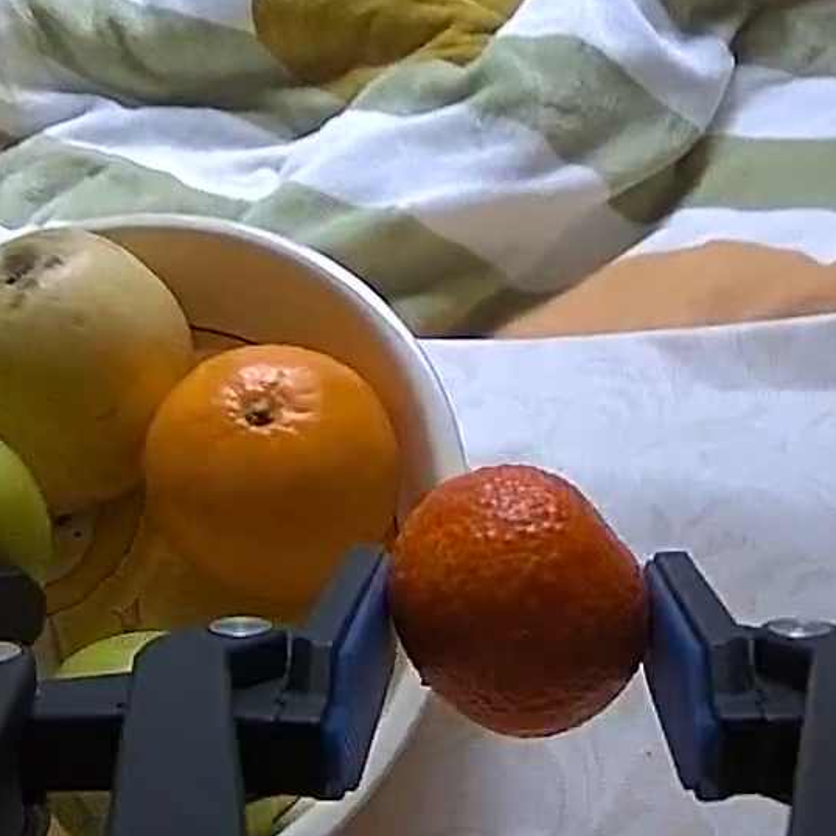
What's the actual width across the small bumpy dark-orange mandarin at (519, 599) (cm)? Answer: 2.8 cm
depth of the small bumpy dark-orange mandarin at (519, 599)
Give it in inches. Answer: 4.8 in
